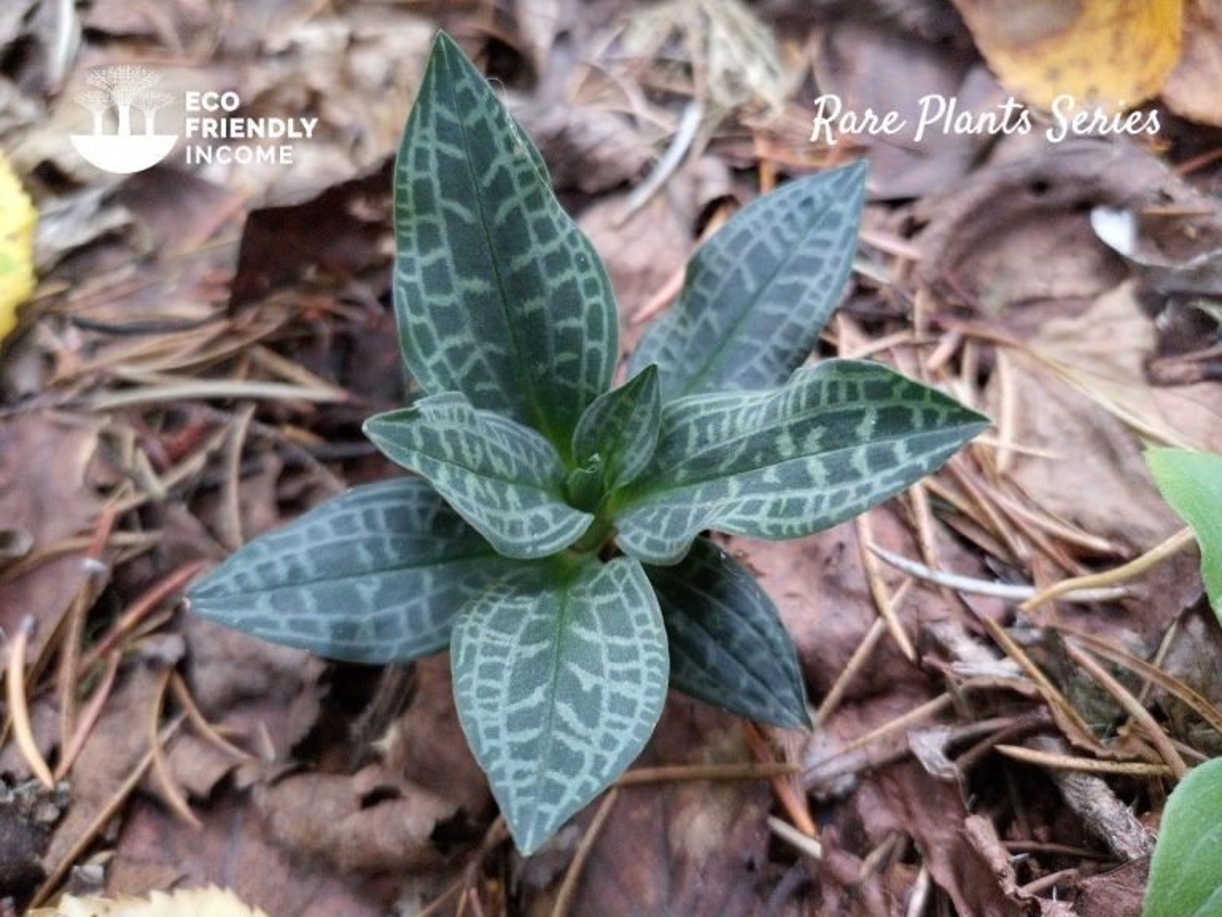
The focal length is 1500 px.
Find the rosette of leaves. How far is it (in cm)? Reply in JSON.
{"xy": [584, 462], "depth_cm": 16.4}
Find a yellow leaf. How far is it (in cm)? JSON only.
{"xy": [155, 905], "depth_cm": 15.7}
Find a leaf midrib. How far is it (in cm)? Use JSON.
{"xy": [497, 269], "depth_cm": 15.8}
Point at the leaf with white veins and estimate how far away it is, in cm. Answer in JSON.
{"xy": [494, 263], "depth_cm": 15.7}
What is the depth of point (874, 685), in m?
0.17
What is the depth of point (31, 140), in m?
0.21
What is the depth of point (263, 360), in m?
0.20
